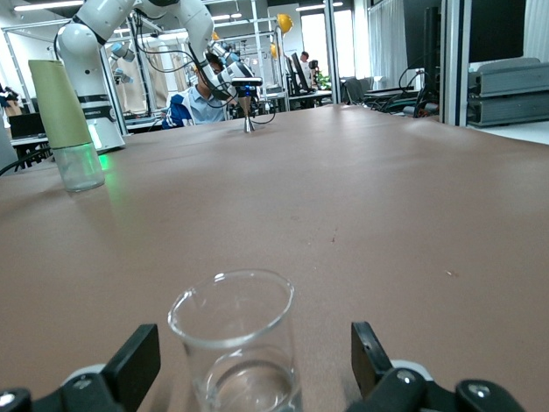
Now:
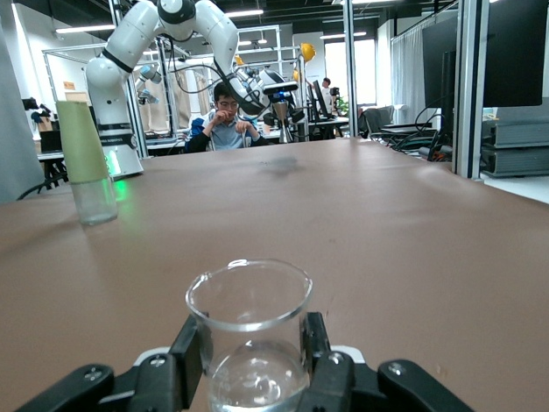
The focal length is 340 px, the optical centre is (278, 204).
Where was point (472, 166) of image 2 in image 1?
[459, 114]
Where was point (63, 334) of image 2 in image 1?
[64, 279]
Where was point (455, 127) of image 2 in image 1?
[442, 78]
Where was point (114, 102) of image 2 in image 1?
[92, 71]
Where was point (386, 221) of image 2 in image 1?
[380, 166]
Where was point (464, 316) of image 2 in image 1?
[468, 231]
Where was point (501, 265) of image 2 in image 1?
[497, 190]
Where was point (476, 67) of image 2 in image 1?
[462, 12]
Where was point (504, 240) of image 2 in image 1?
[498, 172]
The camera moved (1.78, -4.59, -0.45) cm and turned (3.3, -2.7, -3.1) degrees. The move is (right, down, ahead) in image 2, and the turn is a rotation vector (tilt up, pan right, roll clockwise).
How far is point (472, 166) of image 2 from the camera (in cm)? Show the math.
Match in image 1: (459, 114)
Lens distortion: small
With the camera's turn undone = (459, 114) rotated by (-3.3, 2.7, 3.1) degrees = (482, 143)
Parallax in y = 143 − 166 = -23 px
Pixels from centre = 143 − 204 = -61 px
Depth = (focal length × move down − pixels from centre × move ahead) ÷ parallax = (340 × (-4.59) − (-61) × (-0.45)) ÷ (-23) = (-1560.6 − 27.45) ÷ (-23) = -1588.05 ÷ (-23) = 69.0 cm
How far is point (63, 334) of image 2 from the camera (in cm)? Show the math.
Match in image 1: (64, 279)
Lens distortion: small
With the camera's turn undone = (64, 279) rotated by (-3.3, 2.7, 3.1) degrees = (79, 286)
Parallax in y = 286 − 334 = -48 px
Pixels from centre = 286 − 204 = 82 px
Depth = (focal length × move down − pixels from centre × move ahead) ÷ parallax = (340 × (-4.59) − 82 × (-0.45)) ÷ (-48) = (-1560.6 − (-36.9)) ÷ (-48) = -1523.7 ÷ (-48) = 31.7 cm
